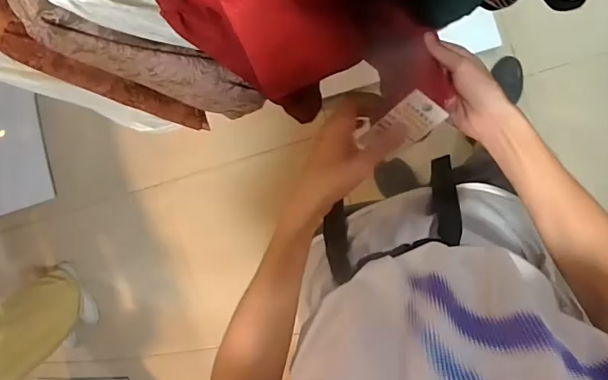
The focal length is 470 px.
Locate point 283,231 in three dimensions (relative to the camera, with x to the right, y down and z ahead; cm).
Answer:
(-1.9, 3.8, 43.7)

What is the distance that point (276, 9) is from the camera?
0.282 meters

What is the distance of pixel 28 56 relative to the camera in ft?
1.202

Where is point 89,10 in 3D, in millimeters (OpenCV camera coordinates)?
(-168, -128, 313)

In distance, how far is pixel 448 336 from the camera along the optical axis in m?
0.322

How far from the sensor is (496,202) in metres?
0.564

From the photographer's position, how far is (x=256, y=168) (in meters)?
1.234

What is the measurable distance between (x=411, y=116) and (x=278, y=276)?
199 mm

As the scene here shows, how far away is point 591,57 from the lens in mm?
1301

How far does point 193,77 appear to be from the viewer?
20.86 inches

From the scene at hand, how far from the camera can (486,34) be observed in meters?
1.252

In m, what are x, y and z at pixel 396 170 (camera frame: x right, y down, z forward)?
(0.258, -0.055, 1.311)

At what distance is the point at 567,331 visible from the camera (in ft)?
1.028
